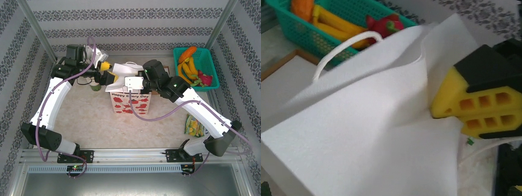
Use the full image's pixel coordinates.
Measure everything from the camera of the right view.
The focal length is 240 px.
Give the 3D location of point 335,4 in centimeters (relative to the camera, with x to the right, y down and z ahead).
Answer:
(-18.1, -29.9, 77.3)

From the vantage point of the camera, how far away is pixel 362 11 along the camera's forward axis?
75.4 cm

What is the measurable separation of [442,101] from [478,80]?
0.03 metres

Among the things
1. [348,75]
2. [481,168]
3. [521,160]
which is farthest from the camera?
[481,168]

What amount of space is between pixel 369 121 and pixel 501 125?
0.10 metres

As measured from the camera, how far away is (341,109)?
0.13 m

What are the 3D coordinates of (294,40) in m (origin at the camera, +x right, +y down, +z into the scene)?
(-0.262, -0.155, 0.645)

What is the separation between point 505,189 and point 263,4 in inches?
31.10

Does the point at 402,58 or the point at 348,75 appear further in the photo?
the point at 402,58

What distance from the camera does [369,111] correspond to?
0.15 metres

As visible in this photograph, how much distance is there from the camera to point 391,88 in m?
0.16

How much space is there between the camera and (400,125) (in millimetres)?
170

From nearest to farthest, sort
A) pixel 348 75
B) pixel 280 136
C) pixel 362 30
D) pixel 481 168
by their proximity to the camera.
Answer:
pixel 280 136 → pixel 348 75 → pixel 481 168 → pixel 362 30

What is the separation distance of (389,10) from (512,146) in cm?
52.2

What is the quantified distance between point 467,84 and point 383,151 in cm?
7.1

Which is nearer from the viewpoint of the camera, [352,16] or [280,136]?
[280,136]

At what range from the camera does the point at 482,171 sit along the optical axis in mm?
572

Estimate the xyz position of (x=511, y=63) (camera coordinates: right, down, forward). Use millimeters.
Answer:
(80, -23, 161)

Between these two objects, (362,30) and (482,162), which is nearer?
(482,162)

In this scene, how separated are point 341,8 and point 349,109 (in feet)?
2.33

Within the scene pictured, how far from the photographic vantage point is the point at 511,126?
170 millimetres

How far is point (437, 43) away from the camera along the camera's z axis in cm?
19.2

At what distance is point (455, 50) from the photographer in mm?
202
